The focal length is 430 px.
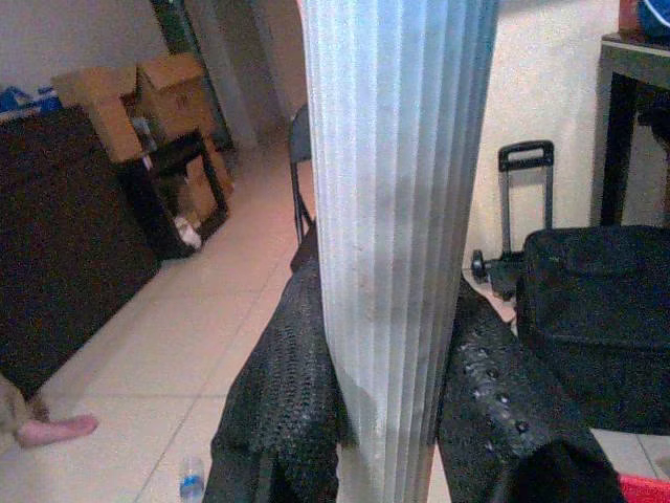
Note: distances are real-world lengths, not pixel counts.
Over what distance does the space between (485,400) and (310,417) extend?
0.091ft

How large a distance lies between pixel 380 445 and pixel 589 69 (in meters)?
1.288

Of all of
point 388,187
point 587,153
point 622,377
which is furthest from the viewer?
point 587,153

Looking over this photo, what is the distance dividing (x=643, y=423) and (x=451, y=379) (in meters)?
1.034

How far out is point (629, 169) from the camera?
1.120m

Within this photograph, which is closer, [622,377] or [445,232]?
[445,232]

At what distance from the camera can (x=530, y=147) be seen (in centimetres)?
116.0

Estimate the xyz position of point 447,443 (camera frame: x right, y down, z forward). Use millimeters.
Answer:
(20, 35, 77)

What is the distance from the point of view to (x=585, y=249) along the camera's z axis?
1008mm

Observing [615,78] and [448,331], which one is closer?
[448,331]

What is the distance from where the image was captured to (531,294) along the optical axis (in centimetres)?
93.8

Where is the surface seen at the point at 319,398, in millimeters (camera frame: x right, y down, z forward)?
(-3, 23, 66)

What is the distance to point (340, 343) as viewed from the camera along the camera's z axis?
67mm

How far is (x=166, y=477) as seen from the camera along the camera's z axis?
39.41 inches

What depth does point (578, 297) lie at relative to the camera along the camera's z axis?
0.899 metres

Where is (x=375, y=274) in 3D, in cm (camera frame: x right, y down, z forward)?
(0.5, 0.3, 6.0)

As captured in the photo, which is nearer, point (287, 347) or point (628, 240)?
point (287, 347)

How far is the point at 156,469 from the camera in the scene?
3.365 feet

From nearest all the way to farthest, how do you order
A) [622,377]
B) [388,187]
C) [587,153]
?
[388,187]
[622,377]
[587,153]

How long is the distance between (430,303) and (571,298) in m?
0.973

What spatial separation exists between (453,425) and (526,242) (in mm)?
1142

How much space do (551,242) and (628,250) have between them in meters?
0.164

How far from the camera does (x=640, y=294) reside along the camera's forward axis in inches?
34.04
